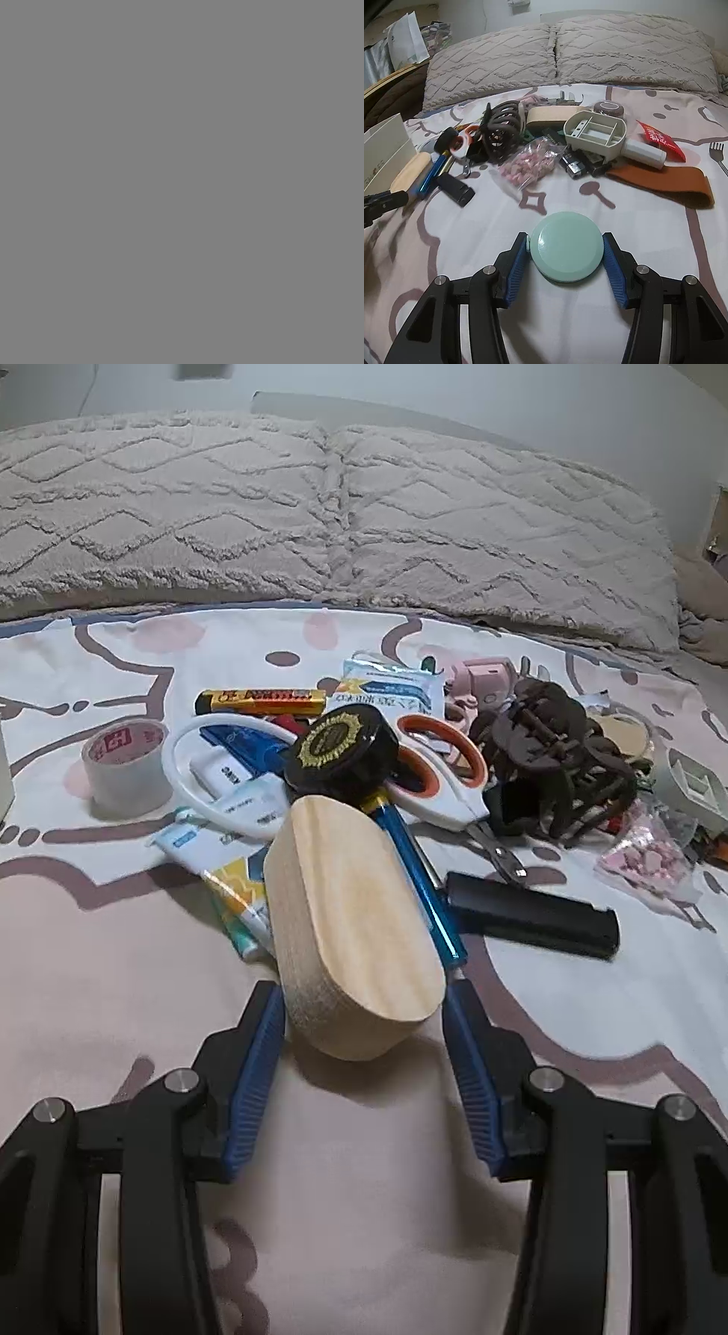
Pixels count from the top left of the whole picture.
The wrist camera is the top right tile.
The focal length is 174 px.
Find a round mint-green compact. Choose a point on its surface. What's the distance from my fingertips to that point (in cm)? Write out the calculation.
Where the fingertips would meet: at (567, 240), depth ≈ 12.9 cm
Round mint-green compact: at (567, 249), depth ≈ 10.4 cm
Ahead = object depth − fingertip depth = 10.4 − 12.9 = -2.5 cm
Right of the fingertips ≈ 0.0 cm
Down from the fingertips ≈ -0.1 cm
Straight-line distance = √(ahead² + right² + down²) = √((-2.5)² + 0.0² + (-0.1)²) = 2.5 cm
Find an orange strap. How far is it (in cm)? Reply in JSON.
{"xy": [668, 182], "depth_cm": 13.9}
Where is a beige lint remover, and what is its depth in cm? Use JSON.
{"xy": [603, 134], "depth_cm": 16.5}
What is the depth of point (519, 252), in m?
0.09
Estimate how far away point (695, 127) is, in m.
0.21
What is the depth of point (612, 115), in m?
0.22
